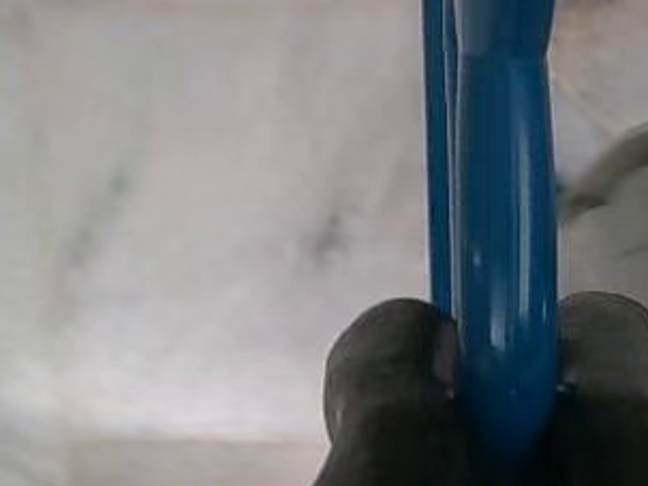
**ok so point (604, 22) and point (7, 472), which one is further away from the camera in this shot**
point (7, 472)

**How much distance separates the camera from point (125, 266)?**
667 mm

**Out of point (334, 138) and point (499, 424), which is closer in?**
point (499, 424)

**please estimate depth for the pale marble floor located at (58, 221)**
677 mm

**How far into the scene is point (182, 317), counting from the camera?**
659 mm

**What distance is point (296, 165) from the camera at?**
635 mm

